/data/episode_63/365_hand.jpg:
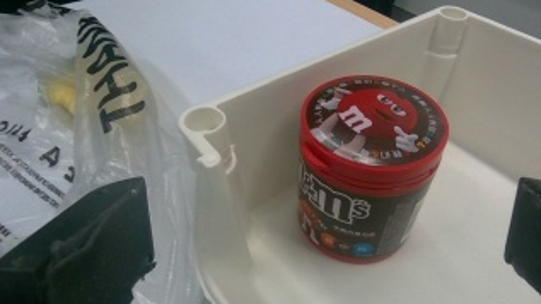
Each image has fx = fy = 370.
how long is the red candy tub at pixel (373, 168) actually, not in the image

About 9.2 cm

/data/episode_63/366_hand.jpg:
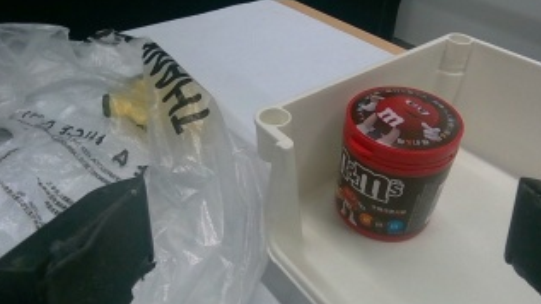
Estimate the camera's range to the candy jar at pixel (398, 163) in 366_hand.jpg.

About 18.9 cm

